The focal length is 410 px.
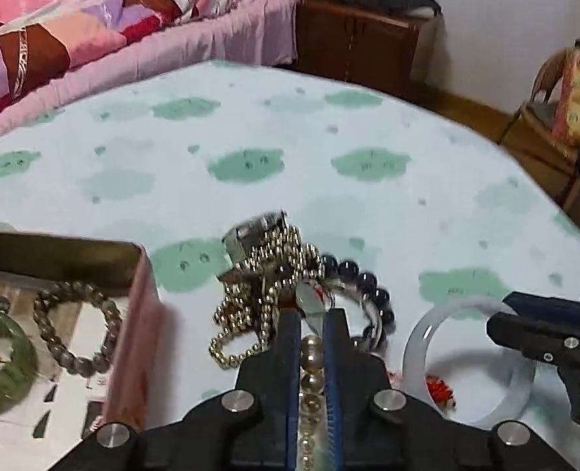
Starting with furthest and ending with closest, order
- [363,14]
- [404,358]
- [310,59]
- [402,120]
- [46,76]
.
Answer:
[310,59]
[363,14]
[46,76]
[402,120]
[404,358]

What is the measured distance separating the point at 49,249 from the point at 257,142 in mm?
211

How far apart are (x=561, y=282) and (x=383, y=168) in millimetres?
178

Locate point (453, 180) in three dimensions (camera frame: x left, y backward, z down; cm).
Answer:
(-14.4, -33.4, -4.8)

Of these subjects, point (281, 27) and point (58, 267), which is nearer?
point (58, 267)

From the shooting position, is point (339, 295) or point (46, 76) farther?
point (46, 76)

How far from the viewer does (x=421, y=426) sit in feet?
0.225

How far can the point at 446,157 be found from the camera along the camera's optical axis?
0.355 m

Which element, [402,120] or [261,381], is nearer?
[261,381]

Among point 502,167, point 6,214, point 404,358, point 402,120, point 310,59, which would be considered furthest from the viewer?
point 310,59

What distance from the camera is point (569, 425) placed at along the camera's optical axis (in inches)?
6.55

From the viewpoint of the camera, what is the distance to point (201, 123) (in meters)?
0.380

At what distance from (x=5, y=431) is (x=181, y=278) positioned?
0.146m

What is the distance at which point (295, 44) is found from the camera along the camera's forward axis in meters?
1.575

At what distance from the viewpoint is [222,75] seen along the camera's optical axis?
453 millimetres

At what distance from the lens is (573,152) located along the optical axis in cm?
81.4

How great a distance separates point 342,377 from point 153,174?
27.7 cm

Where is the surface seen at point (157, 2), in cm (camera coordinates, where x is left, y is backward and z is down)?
(43.7, -110.2, -74.6)

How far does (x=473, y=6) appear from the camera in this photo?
145.8 cm

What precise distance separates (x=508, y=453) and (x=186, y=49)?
48.62 inches

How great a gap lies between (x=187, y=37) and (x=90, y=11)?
31.8cm

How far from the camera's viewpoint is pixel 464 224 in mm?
293

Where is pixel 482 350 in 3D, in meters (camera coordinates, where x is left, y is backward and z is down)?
(-0.113, -0.214, 0.069)
